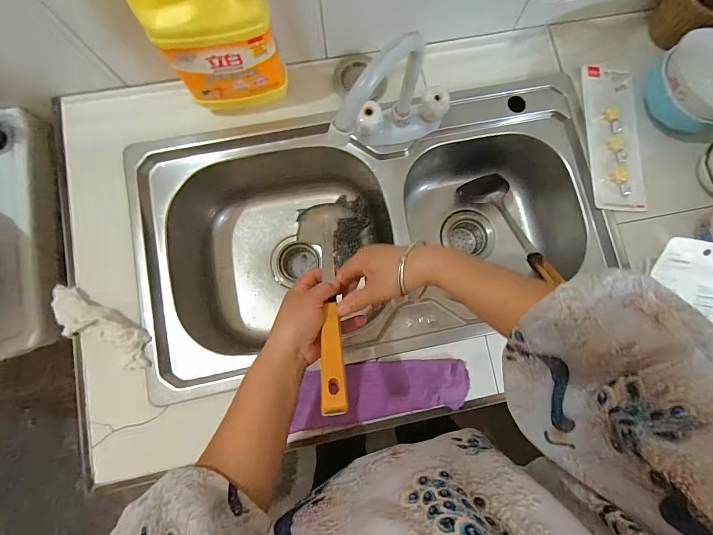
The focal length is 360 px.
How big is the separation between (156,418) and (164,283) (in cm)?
20.4

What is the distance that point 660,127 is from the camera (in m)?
0.572

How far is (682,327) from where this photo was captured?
0.991 feet

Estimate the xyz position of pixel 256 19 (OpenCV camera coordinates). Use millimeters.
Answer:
(-119, -298, 434)

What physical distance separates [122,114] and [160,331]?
0.380 metres

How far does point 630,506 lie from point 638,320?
0.165 meters

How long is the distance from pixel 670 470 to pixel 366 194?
64.5cm

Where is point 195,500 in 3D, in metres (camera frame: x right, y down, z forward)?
(-0.122, 0.178, 0.283)

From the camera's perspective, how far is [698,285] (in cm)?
49.3

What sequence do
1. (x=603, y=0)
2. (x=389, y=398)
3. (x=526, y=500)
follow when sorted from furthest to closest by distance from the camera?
(x=603, y=0) → (x=389, y=398) → (x=526, y=500)

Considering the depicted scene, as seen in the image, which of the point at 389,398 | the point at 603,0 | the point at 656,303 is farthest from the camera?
the point at 603,0

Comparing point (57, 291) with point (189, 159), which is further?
point (189, 159)

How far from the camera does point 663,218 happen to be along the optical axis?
0.537 m

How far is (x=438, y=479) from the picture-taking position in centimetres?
27.1

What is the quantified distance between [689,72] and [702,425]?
1.839 feet

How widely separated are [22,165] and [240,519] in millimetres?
657

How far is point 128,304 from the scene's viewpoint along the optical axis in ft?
1.882

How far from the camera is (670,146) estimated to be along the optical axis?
567 millimetres

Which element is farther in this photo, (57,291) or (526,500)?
(57,291)

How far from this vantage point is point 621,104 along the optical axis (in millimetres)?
584

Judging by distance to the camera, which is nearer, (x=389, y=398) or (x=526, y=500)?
(x=526, y=500)

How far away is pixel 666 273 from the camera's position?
19.49 inches

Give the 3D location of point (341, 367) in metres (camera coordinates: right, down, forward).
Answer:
(-0.014, 0.101, 0.367)
